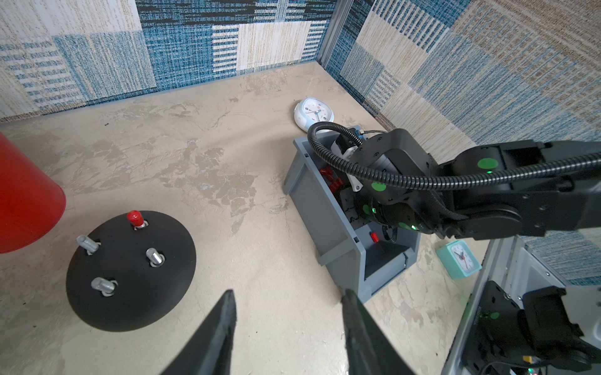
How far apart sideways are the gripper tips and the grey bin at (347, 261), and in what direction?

Right: 8 cm.

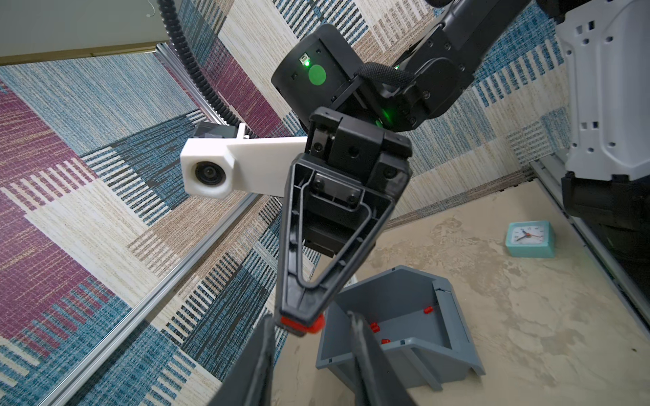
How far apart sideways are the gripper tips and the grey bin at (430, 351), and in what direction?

Right: 17 cm.

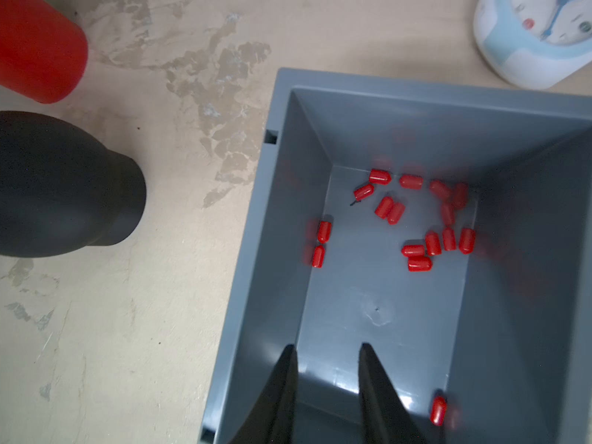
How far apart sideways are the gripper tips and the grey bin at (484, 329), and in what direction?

Right: 10 cm.

